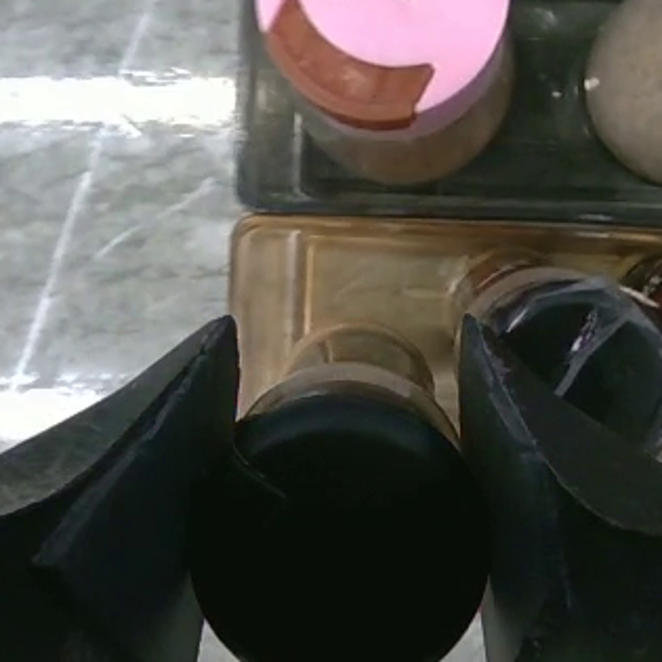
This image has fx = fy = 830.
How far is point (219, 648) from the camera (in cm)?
27.2
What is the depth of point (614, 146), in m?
0.242
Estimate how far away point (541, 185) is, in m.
0.258
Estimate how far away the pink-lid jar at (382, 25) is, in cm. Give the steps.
True size: about 4.5 cm
Edges: (262, 28), (506, 22)
Apparent size = sqrt((506 - 262)^2 + (28 - 22)^2) = 244 px
Distance from the camera = focal length * true size / apparent size = 830 * 4.5 / 244 = 15.3 cm
